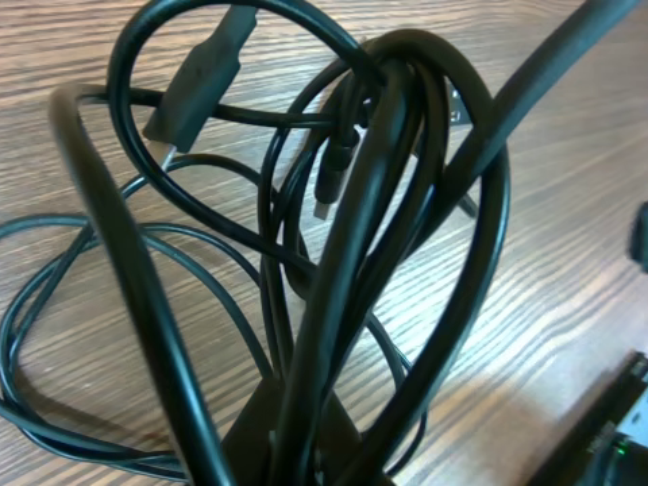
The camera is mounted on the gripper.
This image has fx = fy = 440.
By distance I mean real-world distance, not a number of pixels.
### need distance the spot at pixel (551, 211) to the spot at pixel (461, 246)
113 mm

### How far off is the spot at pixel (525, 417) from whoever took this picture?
351 mm

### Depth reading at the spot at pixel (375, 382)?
249 mm

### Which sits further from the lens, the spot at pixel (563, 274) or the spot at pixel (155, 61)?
the spot at pixel (563, 274)

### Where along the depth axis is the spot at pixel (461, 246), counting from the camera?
286 mm

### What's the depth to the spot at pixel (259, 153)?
195 mm

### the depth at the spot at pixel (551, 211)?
350 mm

